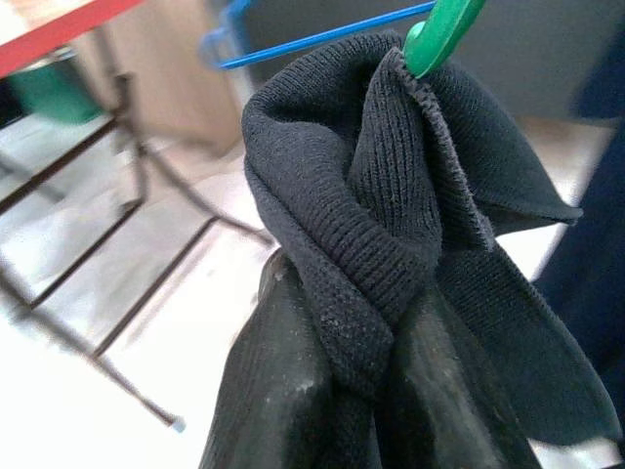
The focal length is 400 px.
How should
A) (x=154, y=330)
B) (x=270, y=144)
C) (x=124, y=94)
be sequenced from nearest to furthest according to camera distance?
(x=270, y=144) → (x=124, y=94) → (x=154, y=330)

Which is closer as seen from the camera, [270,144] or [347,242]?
[347,242]

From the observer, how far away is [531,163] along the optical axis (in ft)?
0.314

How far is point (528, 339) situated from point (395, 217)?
0.056 m

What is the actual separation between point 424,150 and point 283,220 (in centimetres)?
3.0

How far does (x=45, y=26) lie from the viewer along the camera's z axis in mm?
375

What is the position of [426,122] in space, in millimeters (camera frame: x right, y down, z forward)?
(20, -21, 74)

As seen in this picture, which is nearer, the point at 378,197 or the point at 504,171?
the point at 378,197

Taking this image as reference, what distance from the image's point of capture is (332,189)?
2.68 inches

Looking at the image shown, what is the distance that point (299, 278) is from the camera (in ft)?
0.221

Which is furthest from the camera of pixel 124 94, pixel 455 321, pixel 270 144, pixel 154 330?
pixel 154 330

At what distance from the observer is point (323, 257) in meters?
0.063

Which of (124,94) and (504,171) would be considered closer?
(504,171)

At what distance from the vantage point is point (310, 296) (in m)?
0.062

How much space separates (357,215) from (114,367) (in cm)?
97.7

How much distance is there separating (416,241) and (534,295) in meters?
0.045

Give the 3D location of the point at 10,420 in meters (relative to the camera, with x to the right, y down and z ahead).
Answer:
(-0.663, 0.402, 0.845)

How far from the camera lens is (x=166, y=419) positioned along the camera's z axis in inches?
30.64

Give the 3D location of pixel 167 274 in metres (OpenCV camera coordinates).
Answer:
(-0.334, 0.089, 0.875)

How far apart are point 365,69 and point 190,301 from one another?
0.958 metres

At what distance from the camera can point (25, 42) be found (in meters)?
0.365

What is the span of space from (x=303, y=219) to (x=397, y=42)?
0.044 metres

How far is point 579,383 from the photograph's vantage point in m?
0.099
